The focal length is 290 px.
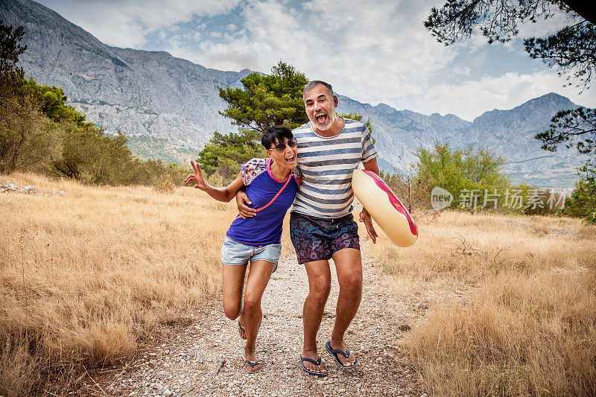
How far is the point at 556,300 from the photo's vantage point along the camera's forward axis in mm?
4035

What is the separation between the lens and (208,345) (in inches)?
130

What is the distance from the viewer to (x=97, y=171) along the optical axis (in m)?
17.9

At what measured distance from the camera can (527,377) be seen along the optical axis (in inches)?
94.4

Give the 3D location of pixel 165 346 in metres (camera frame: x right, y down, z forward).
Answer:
(-1.47, 1.64, 3.19)

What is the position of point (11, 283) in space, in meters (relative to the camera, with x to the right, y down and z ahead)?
(-3.69, 1.09, 3.71)

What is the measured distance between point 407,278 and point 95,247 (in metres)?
5.99

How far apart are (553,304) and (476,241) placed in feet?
16.2

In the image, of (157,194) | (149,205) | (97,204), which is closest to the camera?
(97,204)

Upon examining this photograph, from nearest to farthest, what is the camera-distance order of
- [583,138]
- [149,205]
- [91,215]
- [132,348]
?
[132,348], [583,138], [91,215], [149,205]

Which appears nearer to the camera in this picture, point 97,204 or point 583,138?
point 583,138

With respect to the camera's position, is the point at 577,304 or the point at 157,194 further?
the point at 157,194

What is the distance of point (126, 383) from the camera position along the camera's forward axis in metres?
2.53

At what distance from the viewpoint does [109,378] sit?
2.56 metres

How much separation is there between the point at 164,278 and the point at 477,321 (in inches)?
174

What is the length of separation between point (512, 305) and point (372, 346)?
226 cm

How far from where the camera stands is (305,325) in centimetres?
288

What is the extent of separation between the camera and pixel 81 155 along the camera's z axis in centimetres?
1739

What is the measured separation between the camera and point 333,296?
509cm

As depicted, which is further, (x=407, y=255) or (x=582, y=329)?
(x=407, y=255)

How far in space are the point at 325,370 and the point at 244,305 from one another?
100 cm

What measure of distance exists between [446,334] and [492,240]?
8024 mm

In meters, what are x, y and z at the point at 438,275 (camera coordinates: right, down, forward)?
(2.83, 1.56, 5.81)
